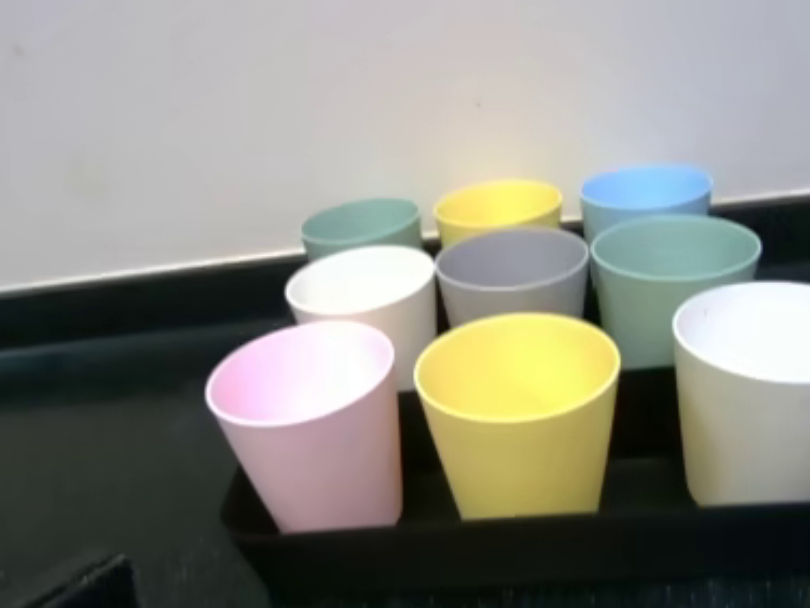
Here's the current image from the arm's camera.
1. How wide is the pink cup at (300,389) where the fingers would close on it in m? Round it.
0.07 m
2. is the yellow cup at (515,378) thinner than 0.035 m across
no
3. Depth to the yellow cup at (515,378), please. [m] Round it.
0.29 m
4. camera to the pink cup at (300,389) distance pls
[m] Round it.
0.29 m
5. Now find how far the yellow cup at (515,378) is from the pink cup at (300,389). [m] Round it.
0.09 m
